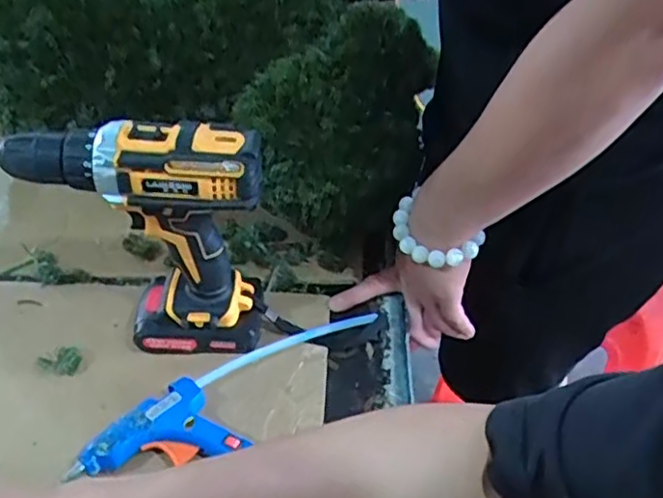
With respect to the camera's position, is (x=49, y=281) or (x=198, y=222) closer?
(x=198, y=222)

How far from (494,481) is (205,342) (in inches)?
12.28

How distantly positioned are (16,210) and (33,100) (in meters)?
0.12

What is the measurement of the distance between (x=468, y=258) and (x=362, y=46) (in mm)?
219

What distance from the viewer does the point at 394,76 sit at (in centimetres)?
63.6

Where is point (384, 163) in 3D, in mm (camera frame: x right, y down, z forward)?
(53, -85, 653)

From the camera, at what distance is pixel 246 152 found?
0.48 meters

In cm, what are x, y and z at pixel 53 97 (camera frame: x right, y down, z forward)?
(-29.2, -15.9, 70.3)

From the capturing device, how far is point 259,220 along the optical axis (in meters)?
0.74

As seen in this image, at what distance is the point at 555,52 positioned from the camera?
0.40m

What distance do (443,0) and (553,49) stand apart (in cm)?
30.7

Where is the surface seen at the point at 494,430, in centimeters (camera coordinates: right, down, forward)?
(8.9, 9.9, 35.7)

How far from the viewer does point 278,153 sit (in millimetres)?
636

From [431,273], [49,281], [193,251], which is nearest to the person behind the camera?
[193,251]

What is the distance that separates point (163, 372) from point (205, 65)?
0.34 meters

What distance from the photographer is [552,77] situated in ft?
1.45

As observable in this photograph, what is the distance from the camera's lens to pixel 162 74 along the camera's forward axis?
28.53 inches

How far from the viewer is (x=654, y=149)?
498mm

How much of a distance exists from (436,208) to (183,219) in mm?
237

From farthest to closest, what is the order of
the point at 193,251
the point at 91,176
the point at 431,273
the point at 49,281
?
the point at 49,281, the point at 431,273, the point at 193,251, the point at 91,176

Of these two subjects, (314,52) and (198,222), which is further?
(314,52)

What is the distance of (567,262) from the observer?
57.7 cm

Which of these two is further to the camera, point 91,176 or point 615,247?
point 615,247
